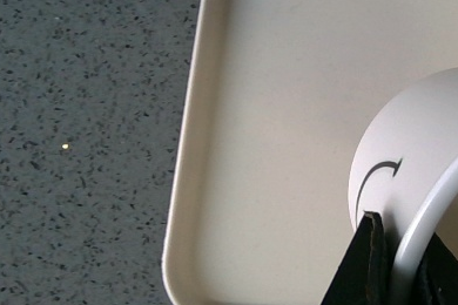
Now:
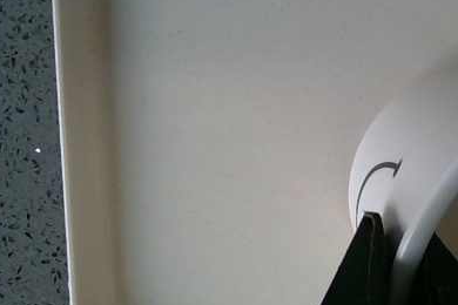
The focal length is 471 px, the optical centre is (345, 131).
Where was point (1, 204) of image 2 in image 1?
[119, 180]
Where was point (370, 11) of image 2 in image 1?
[392, 80]
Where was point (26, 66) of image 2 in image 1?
[157, 85]
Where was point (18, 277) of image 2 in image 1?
[117, 238]
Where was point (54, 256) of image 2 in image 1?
[147, 225]
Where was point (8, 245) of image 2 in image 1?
[116, 212]
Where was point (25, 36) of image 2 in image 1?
[161, 65]
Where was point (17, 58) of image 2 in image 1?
[152, 78]
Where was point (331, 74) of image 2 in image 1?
[363, 118]
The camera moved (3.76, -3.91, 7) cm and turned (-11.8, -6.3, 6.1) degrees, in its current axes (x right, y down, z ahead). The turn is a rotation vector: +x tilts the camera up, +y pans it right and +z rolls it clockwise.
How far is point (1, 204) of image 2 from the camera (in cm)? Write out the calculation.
Match in image 1: (119, 180)
Lens distortion: too large to triangulate
Depth by eye ≈ 16.1 cm
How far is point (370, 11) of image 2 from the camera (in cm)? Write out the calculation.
Match in image 1: (392, 80)
Lens distortion: small
With the camera's turn undone = (392, 80) rotated by (11.8, 6.3, -6.1) degrees = (437, -32)
Disparity in x = 437 − 370 = 67 px
Pixels from centre = 437 − 345 = 92 px
Depth = (focal length × move right − pixels from centre × move ahead) / disparity = (471 × 3.76 − 92 × 7) / 67 = (1770.96 − 644) / 67 = 1126.96 / 67 = 16.8 cm
